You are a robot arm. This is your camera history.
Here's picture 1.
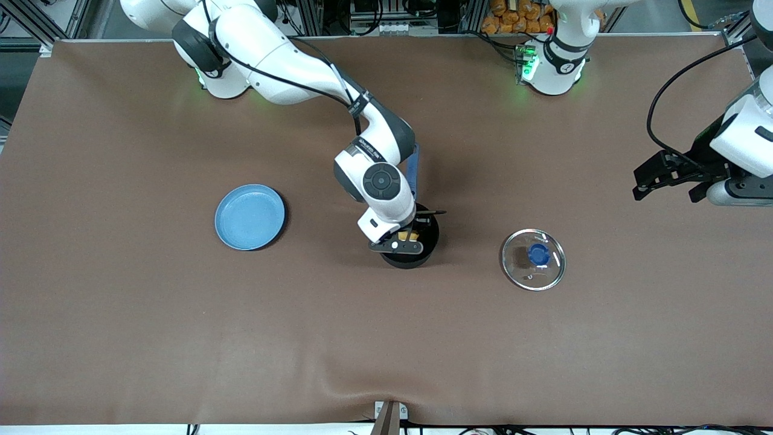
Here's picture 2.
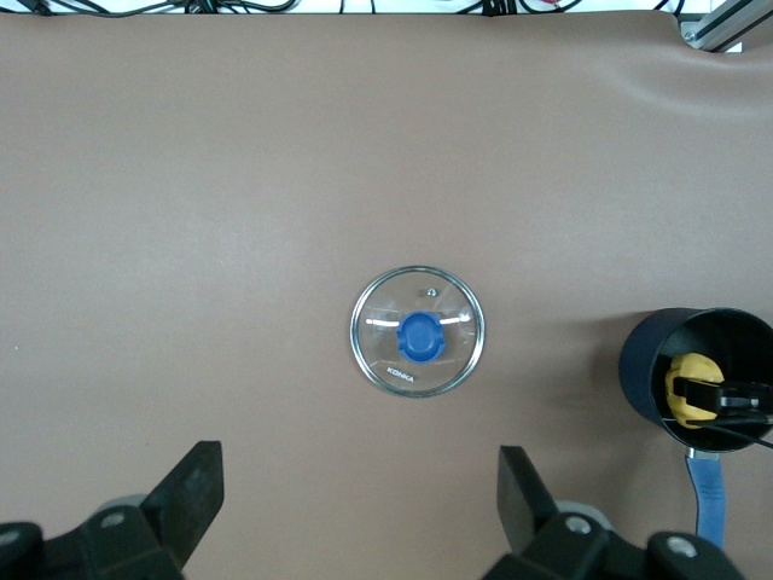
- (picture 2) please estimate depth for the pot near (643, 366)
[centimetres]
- About 55.6 centimeters from the camera.
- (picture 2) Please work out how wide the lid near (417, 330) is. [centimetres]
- Around 17.2 centimeters, I'd say.
